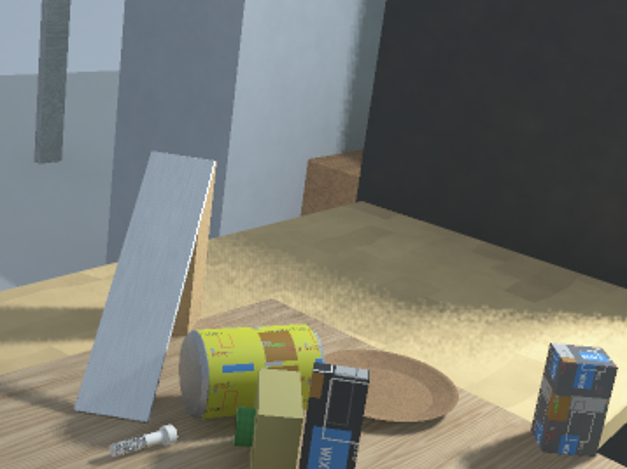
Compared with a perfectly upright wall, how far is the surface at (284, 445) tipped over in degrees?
0

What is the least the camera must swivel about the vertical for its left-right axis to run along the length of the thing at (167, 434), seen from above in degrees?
40

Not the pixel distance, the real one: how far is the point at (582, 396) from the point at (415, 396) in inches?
6.2

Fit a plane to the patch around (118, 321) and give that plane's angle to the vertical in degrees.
46

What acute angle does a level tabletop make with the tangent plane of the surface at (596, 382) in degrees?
90

